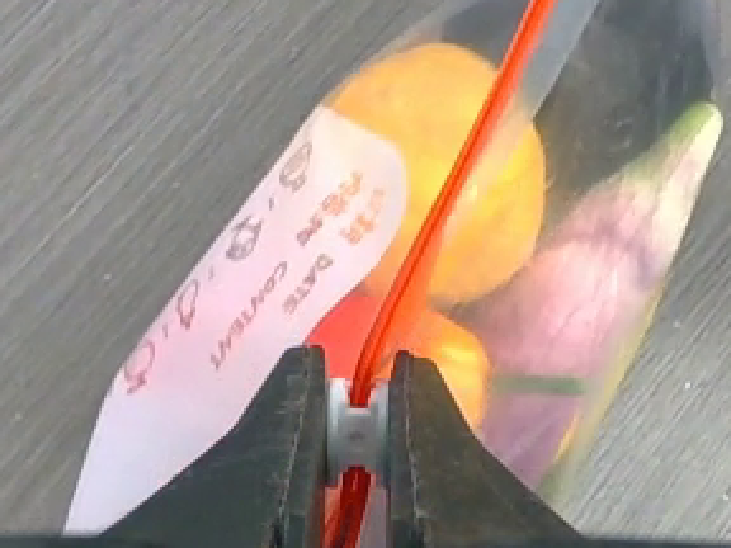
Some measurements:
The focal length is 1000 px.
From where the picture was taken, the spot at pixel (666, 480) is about 38 centimetres away.
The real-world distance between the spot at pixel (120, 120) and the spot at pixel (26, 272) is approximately 7 centimetres.
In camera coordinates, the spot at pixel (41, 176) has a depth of 39 centimetres.
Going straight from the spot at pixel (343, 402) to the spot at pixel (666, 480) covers 28 centimetres.
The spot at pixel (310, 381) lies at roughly 13 centimetres from the camera.
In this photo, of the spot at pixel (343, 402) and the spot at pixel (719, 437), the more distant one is the spot at pixel (719, 437).
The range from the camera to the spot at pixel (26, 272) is 38 centimetres.
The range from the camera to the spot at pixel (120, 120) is 39 centimetres.
